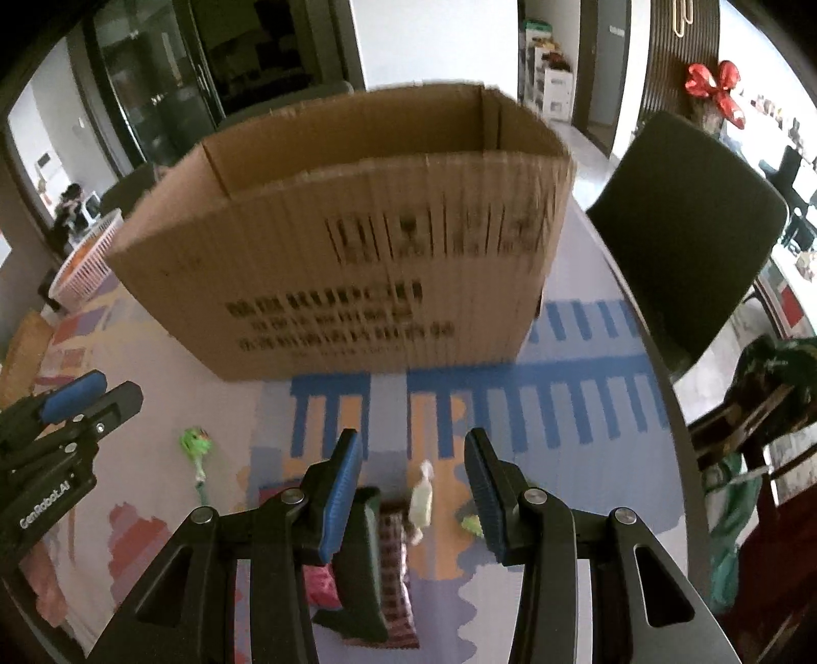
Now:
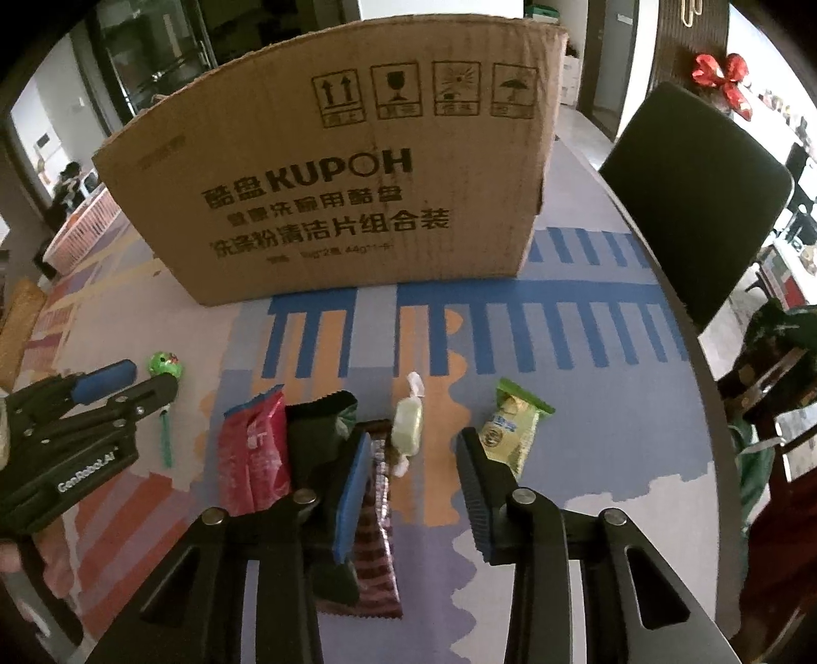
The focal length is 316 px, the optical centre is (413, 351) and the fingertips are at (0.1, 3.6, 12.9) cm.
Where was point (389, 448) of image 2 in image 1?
[406, 522]
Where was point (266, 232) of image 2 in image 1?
[287, 336]
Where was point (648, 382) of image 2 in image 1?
[628, 453]
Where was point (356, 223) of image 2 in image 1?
[371, 333]
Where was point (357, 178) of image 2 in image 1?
[371, 302]
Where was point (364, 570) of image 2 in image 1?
[390, 614]
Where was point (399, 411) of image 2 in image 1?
[414, 496]
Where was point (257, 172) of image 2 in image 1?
[277, 293]
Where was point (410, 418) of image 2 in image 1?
[423, 500]
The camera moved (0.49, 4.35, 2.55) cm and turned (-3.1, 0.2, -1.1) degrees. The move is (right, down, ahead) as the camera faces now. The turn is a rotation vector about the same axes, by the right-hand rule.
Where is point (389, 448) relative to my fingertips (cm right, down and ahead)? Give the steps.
In image 1: (406, 522)
Lens distortion: too large to triangulate
Depth by eye ≈ 14.1 cm
Right of the camera ≈ -1.1 cm
Down from the camera ≈ 4.5 cm
Offset = (right, down, depth) − fingertips = (-1.1, 4.5, 14.1) − (0.1, 3.6, 12.9) = (-1.2, 0.9, 1.2) cm
Between the fingers? maybe
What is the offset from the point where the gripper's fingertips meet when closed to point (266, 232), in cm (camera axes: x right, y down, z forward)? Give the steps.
In image 1: (287, 336)
Lens distortion: too large to triangulate
Depth by eye ≈ 14.4 cm
Right of the camera ≈ -7.7 cm
Down from the camera ≈ -6.3 cm
Offset = (right, down, depth) − fingertips = (-7.7, -6.3, 14.4) − (0.1, 3.6, 12.9) = (-7.8, -9.9, 1.5) cm
Between the fingers? no
